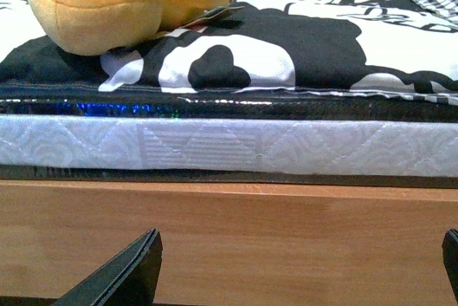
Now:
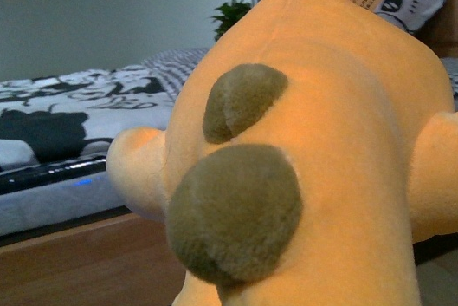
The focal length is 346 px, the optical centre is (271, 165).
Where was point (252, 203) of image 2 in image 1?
moved
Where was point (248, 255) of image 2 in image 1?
moved
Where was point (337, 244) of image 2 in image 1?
moved
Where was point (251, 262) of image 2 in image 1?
moved
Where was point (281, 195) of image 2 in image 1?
moved
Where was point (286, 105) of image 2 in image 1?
out of view
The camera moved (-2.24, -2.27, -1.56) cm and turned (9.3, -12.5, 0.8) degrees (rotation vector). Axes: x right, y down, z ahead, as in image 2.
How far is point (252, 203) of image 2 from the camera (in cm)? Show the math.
Same point in image 1: it moved, so can't triangulate
Depth ≈ 5.7 cm
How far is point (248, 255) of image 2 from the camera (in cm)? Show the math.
Same point in image 1: it moved, so can't triangulate
Depth ≈ 5.6 cm
